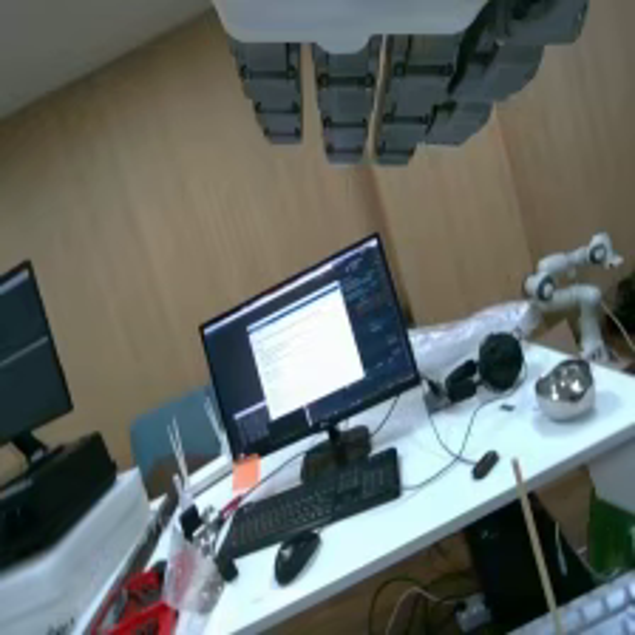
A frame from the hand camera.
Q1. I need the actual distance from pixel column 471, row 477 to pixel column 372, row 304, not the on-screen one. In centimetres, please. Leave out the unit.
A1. 41.9

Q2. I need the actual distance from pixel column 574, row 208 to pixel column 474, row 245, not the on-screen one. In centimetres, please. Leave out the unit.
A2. 82.2

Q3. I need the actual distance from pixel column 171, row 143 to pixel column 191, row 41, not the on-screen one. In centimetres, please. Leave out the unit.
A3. 53.3

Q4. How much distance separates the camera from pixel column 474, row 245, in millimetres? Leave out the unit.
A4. 2531

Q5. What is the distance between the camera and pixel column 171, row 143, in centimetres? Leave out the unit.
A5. 265.0

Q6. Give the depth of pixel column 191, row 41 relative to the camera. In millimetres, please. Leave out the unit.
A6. 2614

